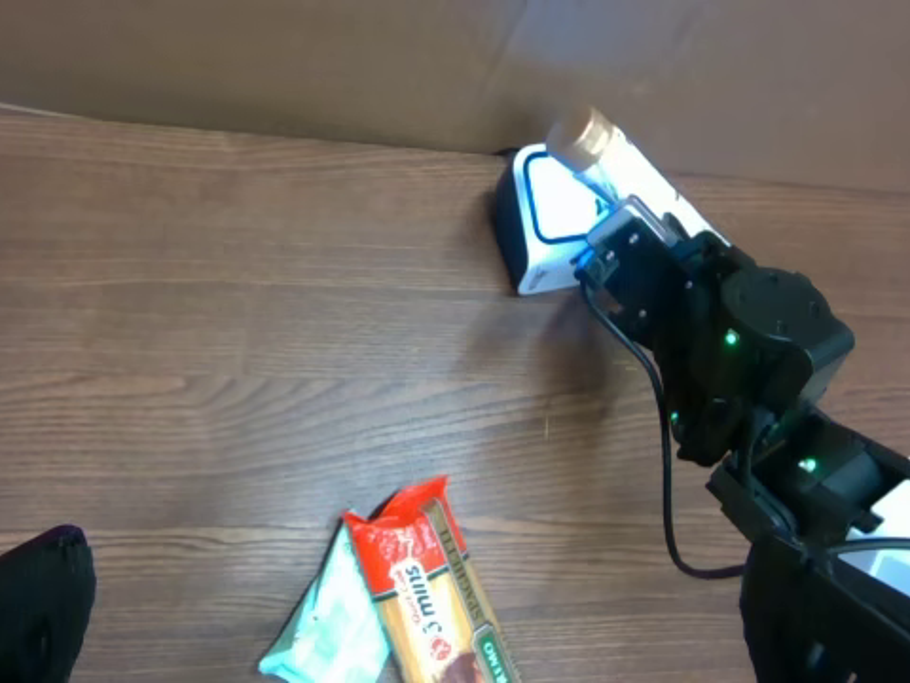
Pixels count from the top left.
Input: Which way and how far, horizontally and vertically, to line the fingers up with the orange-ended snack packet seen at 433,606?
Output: 1 inch to the right, 12 inches down
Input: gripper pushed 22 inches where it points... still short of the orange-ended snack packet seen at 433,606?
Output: no
